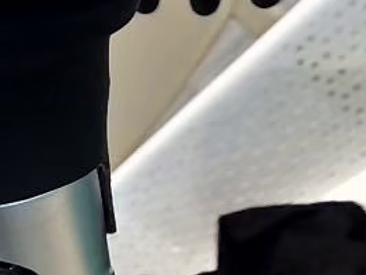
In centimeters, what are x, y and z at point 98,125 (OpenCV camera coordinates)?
(-1.4, -0.2, 6.7)

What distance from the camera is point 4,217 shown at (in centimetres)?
6.5

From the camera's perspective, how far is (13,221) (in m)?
0.066

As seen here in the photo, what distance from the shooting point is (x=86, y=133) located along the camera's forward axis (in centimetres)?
6.5

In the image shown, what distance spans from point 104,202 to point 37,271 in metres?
0.017

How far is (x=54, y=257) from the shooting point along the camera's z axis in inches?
2.86

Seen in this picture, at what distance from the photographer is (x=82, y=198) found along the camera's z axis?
7.0 centimetres

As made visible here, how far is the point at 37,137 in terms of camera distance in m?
0.059

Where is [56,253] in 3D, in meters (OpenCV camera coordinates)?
(-0.022, 0.020, 0.072)

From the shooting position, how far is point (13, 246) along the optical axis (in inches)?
2.70

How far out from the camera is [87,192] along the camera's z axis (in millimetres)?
71
